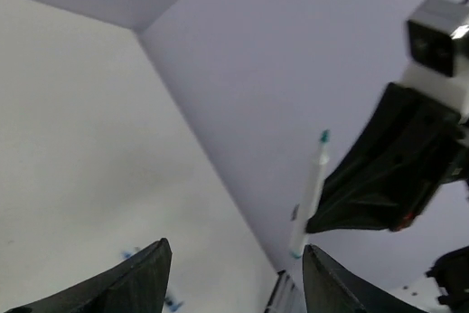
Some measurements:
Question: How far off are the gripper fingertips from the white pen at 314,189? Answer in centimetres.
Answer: 10.6

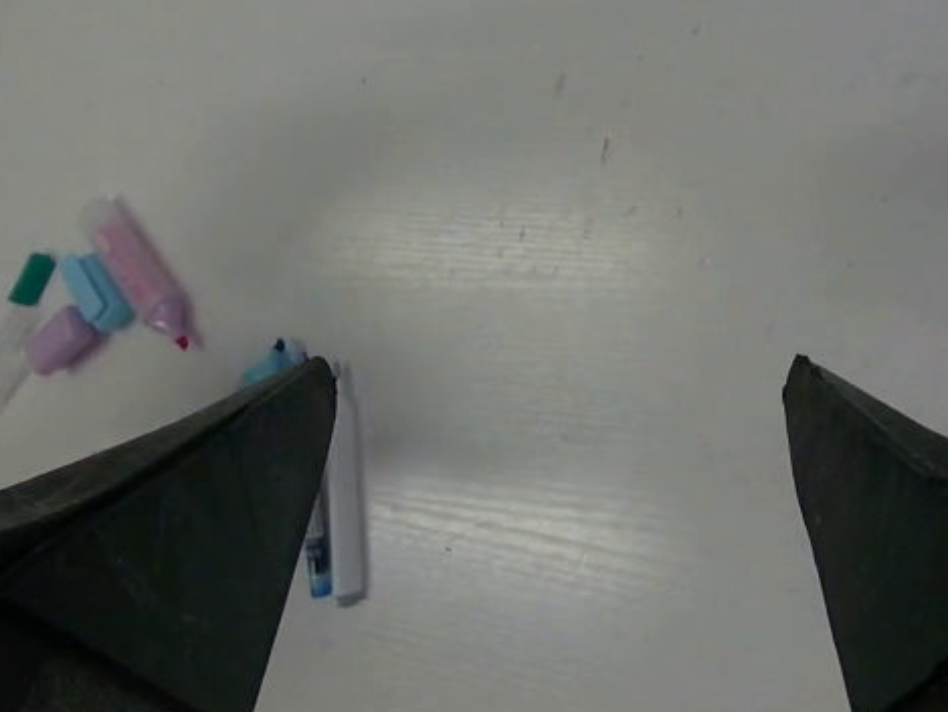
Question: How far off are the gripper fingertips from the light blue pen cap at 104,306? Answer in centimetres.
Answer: 36.4

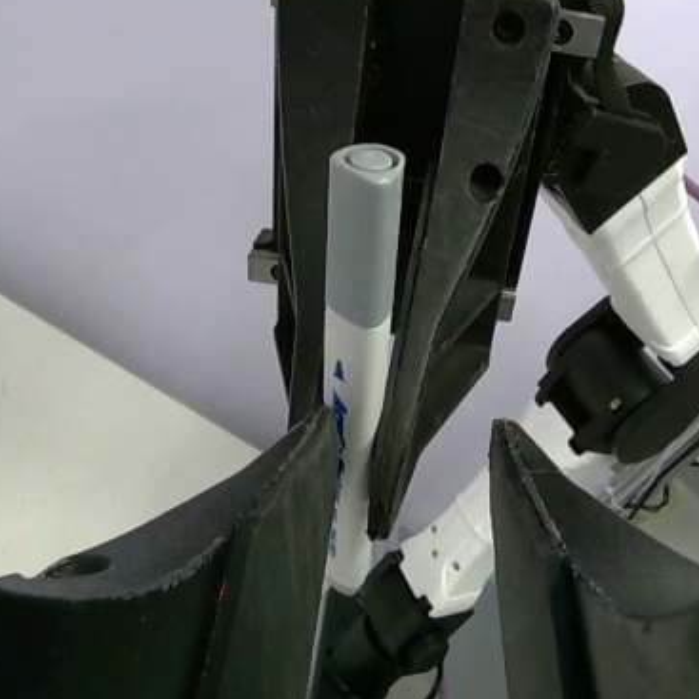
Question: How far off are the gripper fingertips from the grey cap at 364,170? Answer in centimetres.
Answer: 5.5

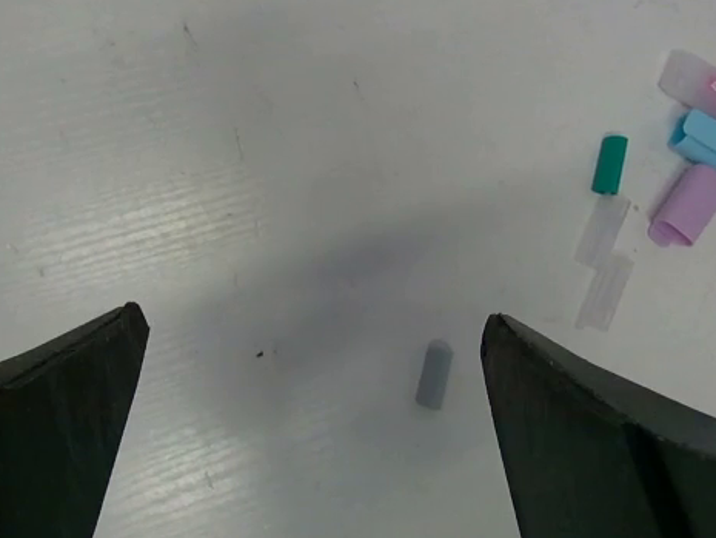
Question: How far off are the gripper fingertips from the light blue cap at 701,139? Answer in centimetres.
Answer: 26.9

